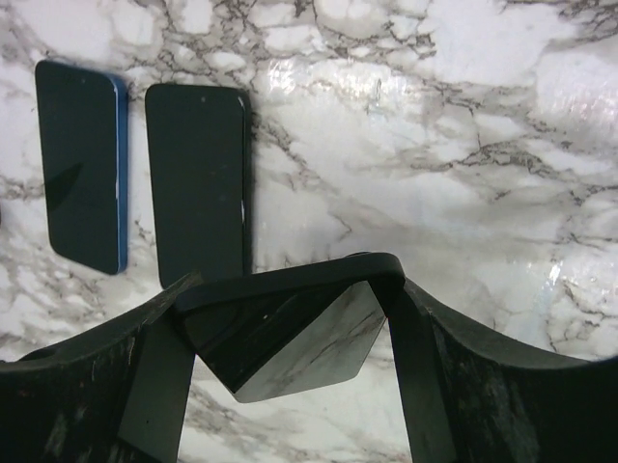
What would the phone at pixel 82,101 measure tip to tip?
Roughly 0.143 m.
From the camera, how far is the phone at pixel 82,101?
Roughly 0.247 m.
